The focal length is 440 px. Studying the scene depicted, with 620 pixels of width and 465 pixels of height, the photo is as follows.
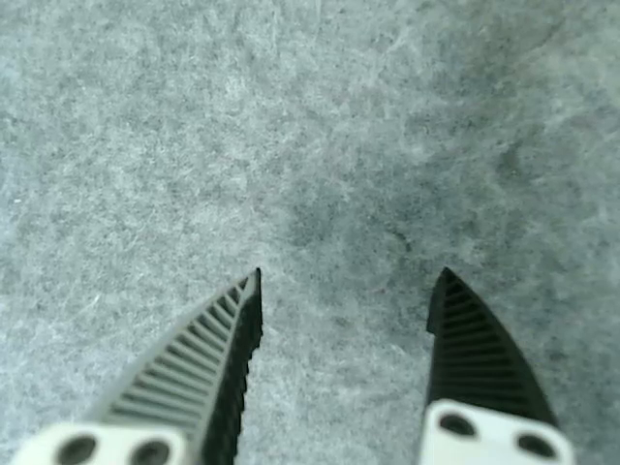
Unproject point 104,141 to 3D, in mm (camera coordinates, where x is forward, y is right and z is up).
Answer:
(129, -57, 26)

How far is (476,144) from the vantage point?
123 mm

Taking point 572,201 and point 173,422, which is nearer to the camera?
point 173,422

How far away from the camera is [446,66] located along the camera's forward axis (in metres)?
0.119

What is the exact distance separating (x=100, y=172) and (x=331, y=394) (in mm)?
98

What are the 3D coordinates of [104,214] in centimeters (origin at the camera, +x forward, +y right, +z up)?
(13.3, -5.9, 0.5)

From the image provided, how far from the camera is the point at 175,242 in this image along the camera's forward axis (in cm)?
13.3

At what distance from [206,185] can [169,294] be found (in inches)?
1.42

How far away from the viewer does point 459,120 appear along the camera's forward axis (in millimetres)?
122

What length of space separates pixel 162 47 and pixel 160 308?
0.251ft

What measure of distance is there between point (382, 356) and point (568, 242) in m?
0.063

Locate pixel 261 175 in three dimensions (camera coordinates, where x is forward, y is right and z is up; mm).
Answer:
(128, -11, 16)

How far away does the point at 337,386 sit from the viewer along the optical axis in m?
0.140

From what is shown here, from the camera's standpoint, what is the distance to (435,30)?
4.64 inches

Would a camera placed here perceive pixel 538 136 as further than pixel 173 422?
Yes

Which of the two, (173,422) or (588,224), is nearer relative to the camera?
(173,422)

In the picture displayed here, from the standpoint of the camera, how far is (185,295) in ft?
0.447

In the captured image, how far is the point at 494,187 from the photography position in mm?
125

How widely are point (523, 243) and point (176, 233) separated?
102mm

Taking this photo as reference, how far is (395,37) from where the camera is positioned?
0.390 ft

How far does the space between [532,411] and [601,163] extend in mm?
82
